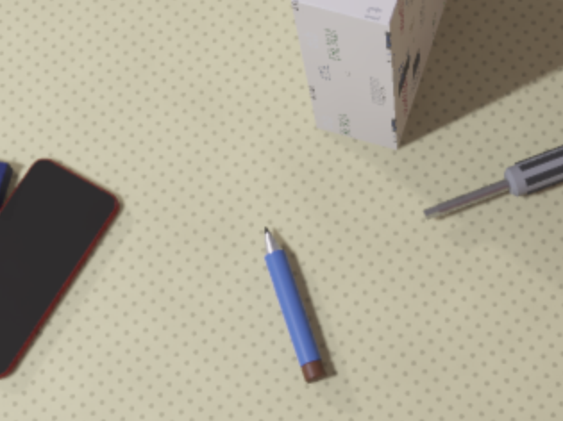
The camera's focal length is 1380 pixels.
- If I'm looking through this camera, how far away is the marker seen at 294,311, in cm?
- Estimated at 96.4 cm.
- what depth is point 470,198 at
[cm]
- It's 97.8 cm away.
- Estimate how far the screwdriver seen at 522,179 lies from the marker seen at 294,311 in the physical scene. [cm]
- It's about 18.7 cm.
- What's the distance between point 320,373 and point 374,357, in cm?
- Estimated: 4.2 cm.
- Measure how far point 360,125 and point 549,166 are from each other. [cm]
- Close to 13.8 cm.
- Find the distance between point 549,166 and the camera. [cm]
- 97.2 cm.
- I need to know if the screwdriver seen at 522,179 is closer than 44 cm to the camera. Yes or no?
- No.
